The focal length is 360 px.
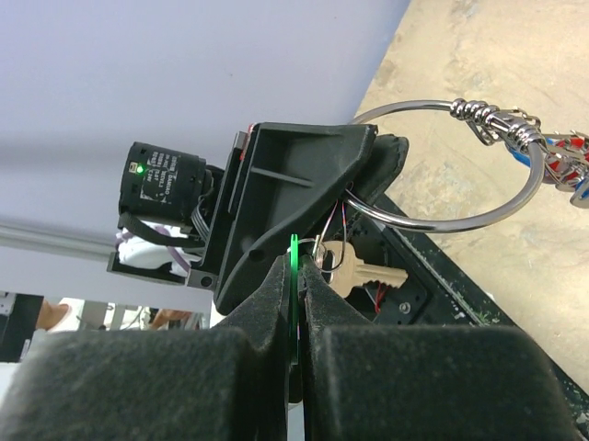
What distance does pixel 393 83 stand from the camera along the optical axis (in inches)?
22.39

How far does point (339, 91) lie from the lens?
25.62 inches

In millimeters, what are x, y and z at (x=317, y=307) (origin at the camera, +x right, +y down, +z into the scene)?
(4, 20, 90)

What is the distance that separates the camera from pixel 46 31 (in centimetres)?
49.7

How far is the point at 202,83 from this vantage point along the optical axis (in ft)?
1.926

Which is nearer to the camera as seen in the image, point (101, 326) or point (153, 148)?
point (153, 148)

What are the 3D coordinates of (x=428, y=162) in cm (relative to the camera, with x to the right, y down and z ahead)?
(16.5, -8.2, 46.5)

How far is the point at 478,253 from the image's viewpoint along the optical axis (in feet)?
1.229

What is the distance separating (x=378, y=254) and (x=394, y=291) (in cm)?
5.4

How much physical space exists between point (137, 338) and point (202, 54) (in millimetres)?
615

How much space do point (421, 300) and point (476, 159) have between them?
6.76 inches

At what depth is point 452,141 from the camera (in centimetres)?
43.7

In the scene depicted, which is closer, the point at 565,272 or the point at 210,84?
the point at 565,272

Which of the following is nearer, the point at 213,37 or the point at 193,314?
the point at 213,37

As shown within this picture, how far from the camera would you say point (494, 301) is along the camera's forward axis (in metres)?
0.347

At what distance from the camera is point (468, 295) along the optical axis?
0.375 meters

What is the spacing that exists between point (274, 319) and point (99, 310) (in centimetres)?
124.9
